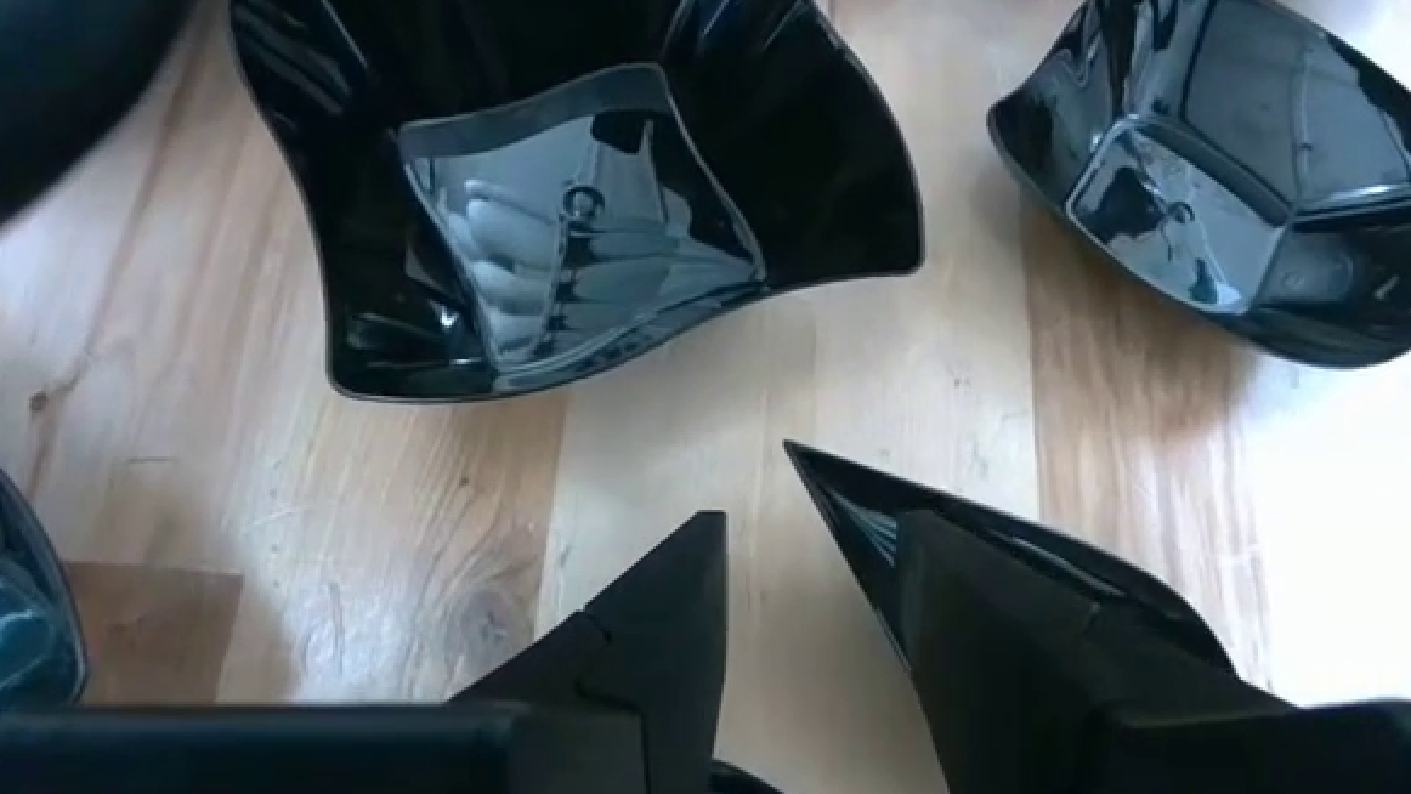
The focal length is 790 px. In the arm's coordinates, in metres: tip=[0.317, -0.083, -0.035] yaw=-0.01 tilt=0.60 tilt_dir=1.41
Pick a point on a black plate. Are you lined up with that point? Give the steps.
Black plate: at (1213, 137)
Spot straight below the gripper: (789, 563)
Offset right in the image ≈ 0.095 m
Offset up in the image ≈ 0.092 m
Image right, in the arm's axes = (cos(yaw), sin(yaw)) = (cos(-0.01), sin(-0.01)) = (1.000, -0.010)
Image up, in the arm's axes = (-sin(yaw), cos(yaw)) = (0.010, 1.000)
Move = offset right × image right + offset up × image up = 0.095 × (1.000, -0.010) + 0.092 × (0.010, 1.000) = (0.096, 0.091) m
New position = tip + move = (0.317, -0.083) + (0.096, 0.091) = (0.413, 0.008) m
Distance to move = √(0.096² + 0.091²) = 0.132 m
Lined up (within 0.02 m)? 0.132 ≥ 0.02, so no
